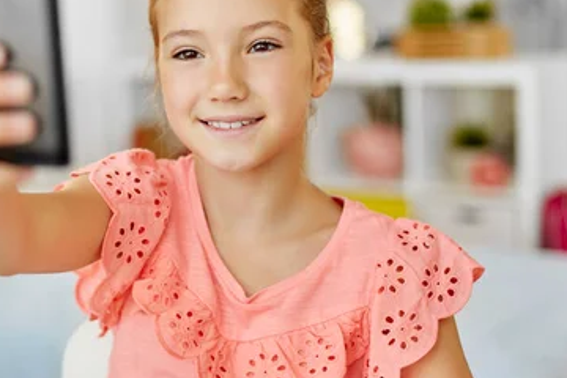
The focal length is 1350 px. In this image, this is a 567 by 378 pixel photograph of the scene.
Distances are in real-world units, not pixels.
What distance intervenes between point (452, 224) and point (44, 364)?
1669 mm

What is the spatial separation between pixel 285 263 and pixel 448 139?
2.64 meters

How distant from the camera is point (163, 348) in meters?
1.08

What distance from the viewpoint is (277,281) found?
3.53 feet

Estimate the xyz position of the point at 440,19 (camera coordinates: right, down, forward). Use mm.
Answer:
(417, -451, 3597)

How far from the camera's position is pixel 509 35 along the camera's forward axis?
3.58 metres

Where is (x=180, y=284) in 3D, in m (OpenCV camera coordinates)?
(-0.08, 0.08, 1.09)

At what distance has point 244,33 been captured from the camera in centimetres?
100

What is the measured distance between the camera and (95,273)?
1.09m

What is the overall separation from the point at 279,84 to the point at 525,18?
18.9 feet

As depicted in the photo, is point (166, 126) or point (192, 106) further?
point (166, 126)

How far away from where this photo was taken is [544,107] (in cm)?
342

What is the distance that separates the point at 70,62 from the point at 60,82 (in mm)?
2998

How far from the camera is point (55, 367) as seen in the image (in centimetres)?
210

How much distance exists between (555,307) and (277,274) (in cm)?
118

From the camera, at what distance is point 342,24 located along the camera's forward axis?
4057 mm

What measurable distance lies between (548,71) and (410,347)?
2.53 meters

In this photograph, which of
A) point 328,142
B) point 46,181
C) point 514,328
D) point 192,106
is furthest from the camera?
point 328,142

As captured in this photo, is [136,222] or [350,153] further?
[350,153]

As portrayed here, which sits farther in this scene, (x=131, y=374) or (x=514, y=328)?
(x=514, y=328)

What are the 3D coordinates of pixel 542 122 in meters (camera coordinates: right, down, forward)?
(0.65, -0.17, 3.42)

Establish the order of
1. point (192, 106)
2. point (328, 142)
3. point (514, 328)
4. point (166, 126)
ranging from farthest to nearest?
point (328, 142) > point (514, 328) > point (166, 126) > point (192, 106)

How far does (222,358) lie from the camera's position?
106cm
